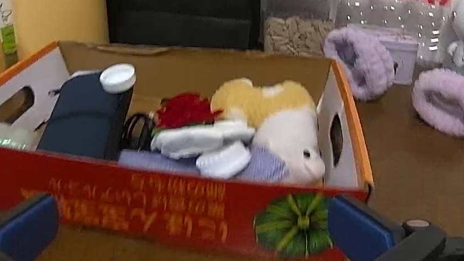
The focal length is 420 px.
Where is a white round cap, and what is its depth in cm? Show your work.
Position in the image: (118, 78)
Edges: (100, 83), (135, 74)
Size in pixels = sqrt((135 - 100)**2 + (83 - 74)**2) = 36 px
True size ~ 3.0 cm
Distance from the camera = focal length * true size / size in pixels = 420 * 3.0 / 36 = 35.0 cm
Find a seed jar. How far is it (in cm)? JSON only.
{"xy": [297, 8], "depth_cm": 55.4}
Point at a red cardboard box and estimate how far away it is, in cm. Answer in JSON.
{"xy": [138, 201], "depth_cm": 25.9}
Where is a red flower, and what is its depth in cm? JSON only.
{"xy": [182, 111], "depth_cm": 33.7}
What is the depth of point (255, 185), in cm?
23.5
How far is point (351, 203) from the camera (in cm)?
12.0
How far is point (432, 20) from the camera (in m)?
0.57
